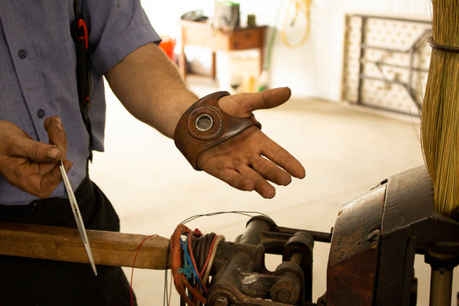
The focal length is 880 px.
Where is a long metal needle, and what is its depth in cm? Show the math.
Pixel: (77, 215)
Endpoints: (60, 160), (96, 275)
Size in the image = sqrt((96 - 60)**2 + (275 - 160)**2) = 121 px
Real size ~ 17.0 cm
Distance from the camera = focal length * real size / size in the image = 880 * 17.0 / 121 = 123.6 cm
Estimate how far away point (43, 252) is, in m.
1.294
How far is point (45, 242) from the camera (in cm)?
128.7
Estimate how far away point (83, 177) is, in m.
1.469
